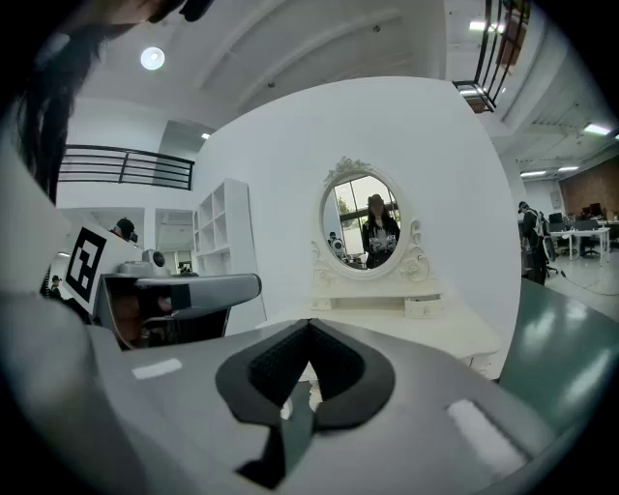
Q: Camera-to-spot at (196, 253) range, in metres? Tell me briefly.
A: Somewhere near 1.642 m.
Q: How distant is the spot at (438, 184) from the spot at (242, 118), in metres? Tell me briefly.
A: That's roughly 2.383 m.
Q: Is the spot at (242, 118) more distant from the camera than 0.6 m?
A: yep
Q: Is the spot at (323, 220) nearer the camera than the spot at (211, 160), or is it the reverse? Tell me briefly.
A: The closer one is the spot at (323, 220).
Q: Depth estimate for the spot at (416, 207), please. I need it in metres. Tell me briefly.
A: Depth: 0.627 m.
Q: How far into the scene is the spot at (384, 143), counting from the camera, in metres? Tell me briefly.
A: Its depth is about 0.676 m.
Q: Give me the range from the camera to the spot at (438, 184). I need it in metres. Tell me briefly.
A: 0.558 m from the camera.
